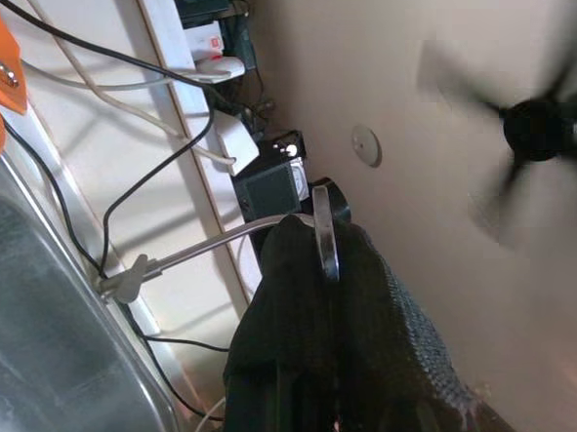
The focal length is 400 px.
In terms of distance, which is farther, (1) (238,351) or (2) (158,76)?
(2) (158,76)

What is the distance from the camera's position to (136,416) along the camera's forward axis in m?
0.57

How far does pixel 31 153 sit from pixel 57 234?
0.10m

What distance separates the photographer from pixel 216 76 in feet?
1.67

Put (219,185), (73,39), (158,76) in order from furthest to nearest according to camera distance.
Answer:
(219,185) > (158,76) > (73,39)

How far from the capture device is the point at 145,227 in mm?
595

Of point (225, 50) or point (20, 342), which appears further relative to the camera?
point (225, 50)

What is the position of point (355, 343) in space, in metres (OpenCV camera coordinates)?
(0.011, 0.020, 0.062)

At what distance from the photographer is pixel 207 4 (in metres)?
0.53

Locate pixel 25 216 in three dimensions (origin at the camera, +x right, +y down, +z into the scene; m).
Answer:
(-0.269, 0.000, 0.395)

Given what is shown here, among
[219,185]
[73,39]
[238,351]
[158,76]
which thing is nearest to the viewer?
[238,351]

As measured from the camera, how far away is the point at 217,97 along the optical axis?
52.9cm

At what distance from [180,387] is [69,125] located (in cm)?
51.8

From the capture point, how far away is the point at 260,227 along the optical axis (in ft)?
1.94

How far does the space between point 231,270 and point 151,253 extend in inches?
6.00

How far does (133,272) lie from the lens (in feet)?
1.68

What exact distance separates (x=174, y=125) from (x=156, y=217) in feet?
0.48

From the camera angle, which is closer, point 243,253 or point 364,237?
point 364,237

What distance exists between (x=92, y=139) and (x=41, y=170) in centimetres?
7.4

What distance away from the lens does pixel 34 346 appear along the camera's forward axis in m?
0.48

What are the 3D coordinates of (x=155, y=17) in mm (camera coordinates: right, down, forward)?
(-156, -234, 453)

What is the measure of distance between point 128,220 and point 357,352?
1.876 feet

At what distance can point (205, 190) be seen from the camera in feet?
2.02
